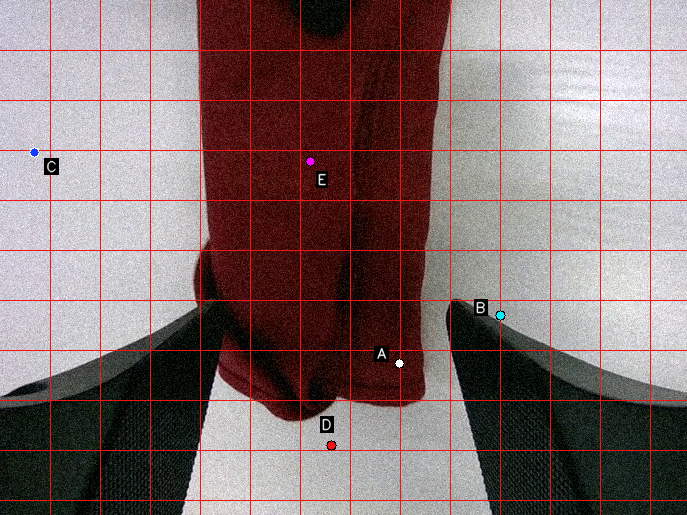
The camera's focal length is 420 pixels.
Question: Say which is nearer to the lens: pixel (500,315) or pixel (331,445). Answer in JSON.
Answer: {"answer": "pixel (500,315)"}

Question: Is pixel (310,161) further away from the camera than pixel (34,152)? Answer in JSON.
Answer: {"answer": false}

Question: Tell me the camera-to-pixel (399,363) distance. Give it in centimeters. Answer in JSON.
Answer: {"answer_cm": 17.8}

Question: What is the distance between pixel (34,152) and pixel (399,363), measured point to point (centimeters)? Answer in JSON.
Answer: {"answer_cm": 22.0}

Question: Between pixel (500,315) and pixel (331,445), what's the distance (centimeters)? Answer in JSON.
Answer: {"answer_cm": 11.7}

